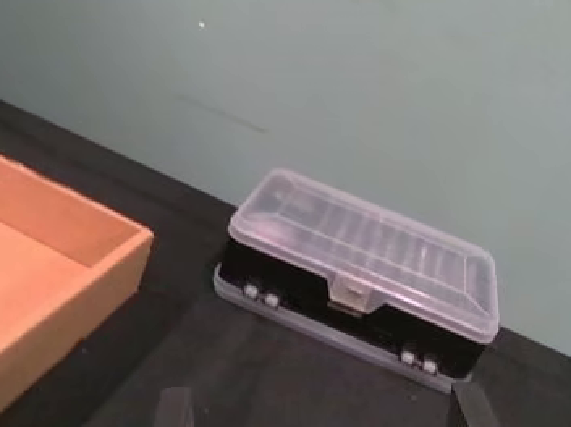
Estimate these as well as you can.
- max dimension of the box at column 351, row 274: 15.2 cm.
